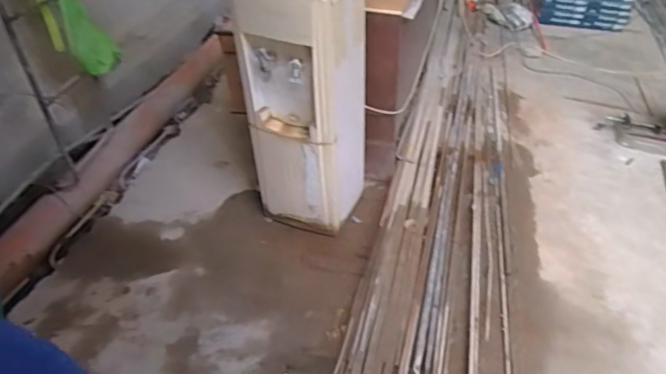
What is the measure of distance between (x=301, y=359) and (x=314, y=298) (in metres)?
0.22

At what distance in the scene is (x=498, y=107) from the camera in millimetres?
2582

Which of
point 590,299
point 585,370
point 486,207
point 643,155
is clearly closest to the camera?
point 585,370

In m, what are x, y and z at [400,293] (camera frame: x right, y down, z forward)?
(0.236, 0.363, 1.632)

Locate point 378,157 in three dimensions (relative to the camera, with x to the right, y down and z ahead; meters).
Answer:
(0.211, -0.133, 2.124)

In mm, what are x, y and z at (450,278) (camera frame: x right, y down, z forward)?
(419, 321, 1660)

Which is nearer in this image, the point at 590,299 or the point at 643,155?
the point at 590,299

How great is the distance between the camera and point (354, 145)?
1.84 meters

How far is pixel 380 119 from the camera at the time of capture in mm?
1955

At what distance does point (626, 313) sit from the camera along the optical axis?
1552mm

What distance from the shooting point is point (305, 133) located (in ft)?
5.36

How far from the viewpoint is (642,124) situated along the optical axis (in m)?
2.26

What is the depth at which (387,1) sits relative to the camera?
65.44 inches

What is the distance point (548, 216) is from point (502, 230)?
9.80 inches

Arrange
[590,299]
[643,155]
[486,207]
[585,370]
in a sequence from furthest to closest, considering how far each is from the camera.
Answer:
[643,155]
[486,207]
[590,299]
[585,370]

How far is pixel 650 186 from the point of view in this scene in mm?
2032

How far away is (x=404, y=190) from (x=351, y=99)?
513 mm

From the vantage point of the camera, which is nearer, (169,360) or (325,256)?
(169,360)

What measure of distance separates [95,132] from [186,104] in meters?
0.59

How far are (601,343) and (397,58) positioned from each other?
1212mm

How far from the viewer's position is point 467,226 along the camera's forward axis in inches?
72.86

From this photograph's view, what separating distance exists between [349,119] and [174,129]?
1.22 metres
